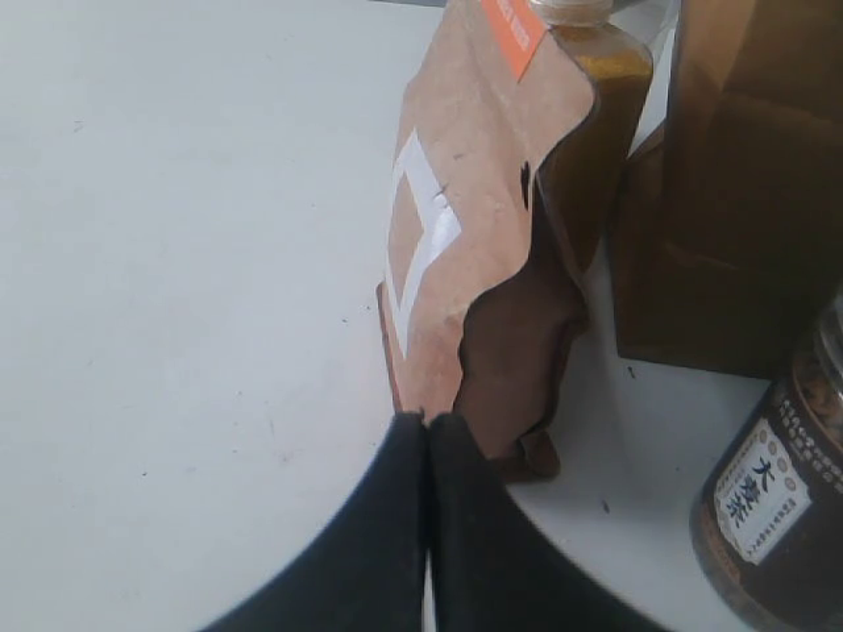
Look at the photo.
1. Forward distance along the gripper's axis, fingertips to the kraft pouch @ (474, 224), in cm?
8.0 cm.
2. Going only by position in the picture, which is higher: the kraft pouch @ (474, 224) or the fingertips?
The kraft pouch @ (474, 224).
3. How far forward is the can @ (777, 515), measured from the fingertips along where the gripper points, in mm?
63 mm.
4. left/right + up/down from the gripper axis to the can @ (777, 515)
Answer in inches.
4.3 in right, 2.6 in down.
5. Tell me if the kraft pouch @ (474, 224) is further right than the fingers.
Yes.
